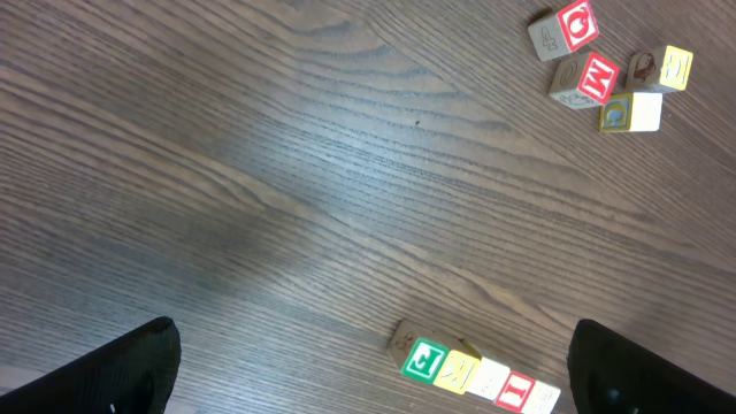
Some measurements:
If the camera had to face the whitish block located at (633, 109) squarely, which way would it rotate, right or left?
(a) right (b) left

(a) right

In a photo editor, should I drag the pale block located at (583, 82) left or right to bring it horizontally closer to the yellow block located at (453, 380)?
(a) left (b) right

(a) left

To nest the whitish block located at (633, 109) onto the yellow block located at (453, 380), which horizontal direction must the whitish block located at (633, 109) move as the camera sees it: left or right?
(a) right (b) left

(b) left

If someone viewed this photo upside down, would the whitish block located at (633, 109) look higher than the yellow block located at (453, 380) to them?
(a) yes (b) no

(b) no

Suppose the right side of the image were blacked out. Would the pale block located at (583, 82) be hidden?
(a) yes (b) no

(a) yes

